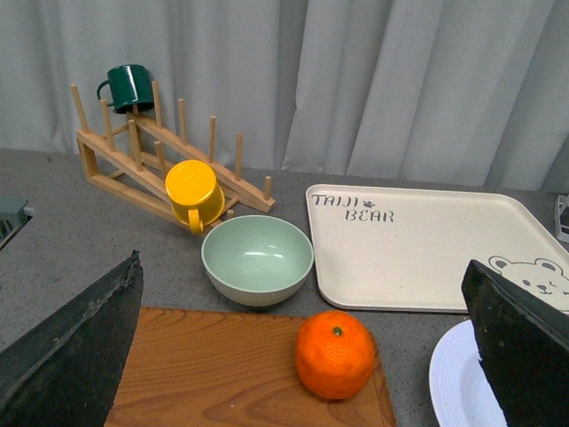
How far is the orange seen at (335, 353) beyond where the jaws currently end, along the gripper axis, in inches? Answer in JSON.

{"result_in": 5.6}

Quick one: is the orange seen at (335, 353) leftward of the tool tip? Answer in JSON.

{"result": false}

